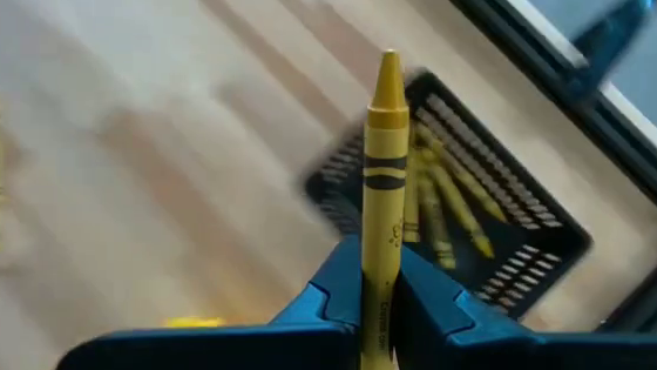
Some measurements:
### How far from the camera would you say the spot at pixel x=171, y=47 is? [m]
0.306 m.

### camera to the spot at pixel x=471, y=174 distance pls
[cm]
27.7 cm.

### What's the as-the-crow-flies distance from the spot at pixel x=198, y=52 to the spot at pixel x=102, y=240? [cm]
16.3 cm.

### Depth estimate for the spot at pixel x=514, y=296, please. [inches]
9.6 in.

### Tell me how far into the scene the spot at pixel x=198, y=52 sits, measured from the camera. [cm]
30.4 cm.

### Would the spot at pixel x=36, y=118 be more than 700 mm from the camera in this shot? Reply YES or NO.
NO.

